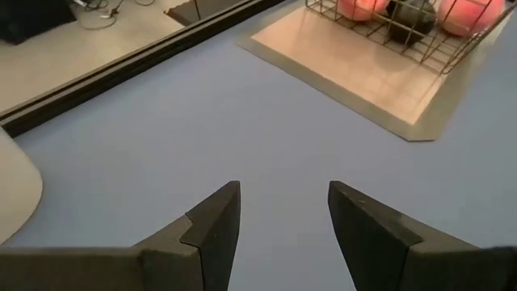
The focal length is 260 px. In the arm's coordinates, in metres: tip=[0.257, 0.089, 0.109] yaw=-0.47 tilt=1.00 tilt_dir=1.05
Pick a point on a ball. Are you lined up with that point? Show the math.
Ball: at (460, 24)
Spot straight below the gripper: (264, 264)
Offset right in the image ≈ 0.280 m
Offset up in the image ≈ 0.310 m
Image right, in the arm's axes = (cos(yaw), sin(yaw)) = (cos(-0.47), sin(-0.47)) = (0.892, -0.453)
Image up, in the arm's axes = (-sin(yaw), cos(yaw)) = (0.453, 0.892)
Move = offset right × image right + offset up × image up = 0.280 × (0.892, -0.453) + 0.310 × (0.453, 0.892) = (0.390, 0.150) m
New position = tip + move = (0.257, 0.089) + (0.390, 0.150) = (0.647, 0.239) m
Length of the move = √(0.390² + 0.150²) = 0.418 m
Lined up (within 0.02 m)? 0.418 ≥ 0.02, so no
